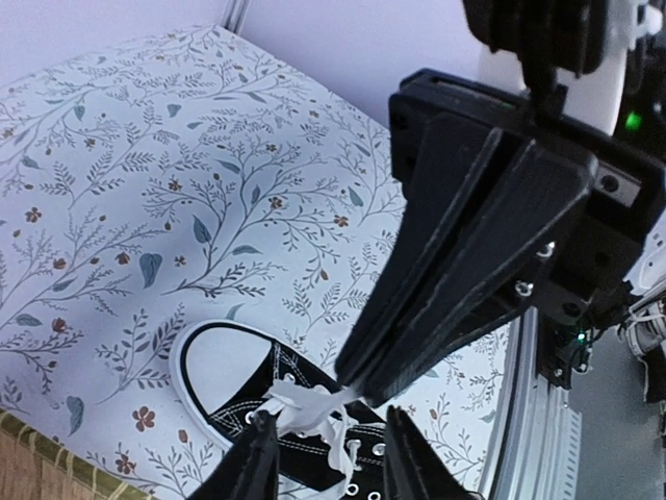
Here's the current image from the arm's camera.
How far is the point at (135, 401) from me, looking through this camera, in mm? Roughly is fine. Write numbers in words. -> Two hundred two millimetres
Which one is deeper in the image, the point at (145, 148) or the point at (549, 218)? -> The point at (145, 148)
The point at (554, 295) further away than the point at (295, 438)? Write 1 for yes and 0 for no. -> 0
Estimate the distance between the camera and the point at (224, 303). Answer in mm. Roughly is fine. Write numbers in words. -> Two hundred seventy-seven millimetres
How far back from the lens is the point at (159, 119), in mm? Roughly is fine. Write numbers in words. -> Three hundred sixty-eight millimetres
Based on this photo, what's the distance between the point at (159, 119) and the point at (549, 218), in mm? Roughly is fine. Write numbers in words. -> Four hundred thirteen millimetres
